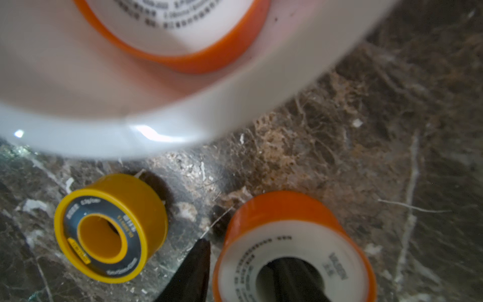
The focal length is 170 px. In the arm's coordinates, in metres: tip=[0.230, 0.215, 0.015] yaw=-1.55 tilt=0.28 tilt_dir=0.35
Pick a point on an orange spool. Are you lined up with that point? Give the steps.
Orange spool: pixel (287, 225)
Going straight down, the gripper lands at: (241, 246)
Gap right in the image ≈ 0.021 m
Gap up in the image ≈ 0.026 m
Image right, in the arm's axes = (cos(yaw), sin(yaw)) = (cos(-1.55), sin(-1.55)) = (0.021, -1.000)
Image up, in the arm's axes = (-sin(yaw), cos(yaw)) = (1.000, 0.021)
Move = gap right · image right + gap up · image up = 0.021 · (0.021, -1.000) + 0.026 · (1.000, 0.021) = (0.026, -0.020) m
Goal = tip + move = (0.230, 0.215) + (0.026, -0.020) = (0.256, 0.195) m
Length of the move = √(0.026² + (-0.020)²) = 0.033 m
Lined up (within 0.02 m)? 0.033 ≥ 0.02, so no
